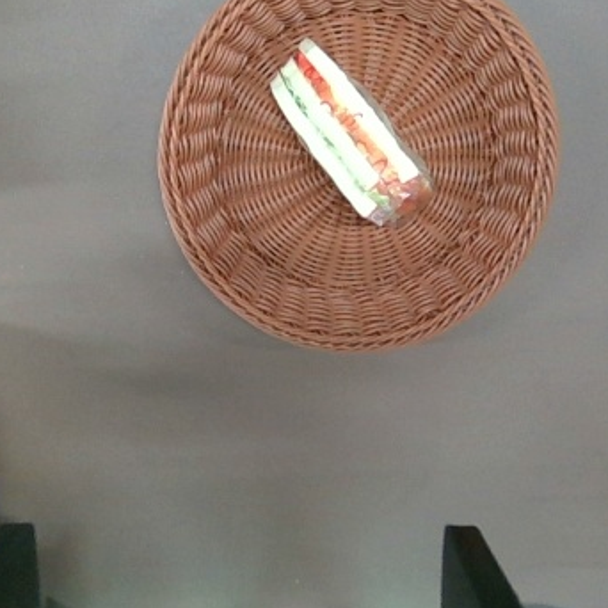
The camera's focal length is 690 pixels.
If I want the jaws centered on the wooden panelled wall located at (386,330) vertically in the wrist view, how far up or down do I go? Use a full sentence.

I can't tell, because I don't see any wooden panelled wall.

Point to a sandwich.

(345,136)

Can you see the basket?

yes

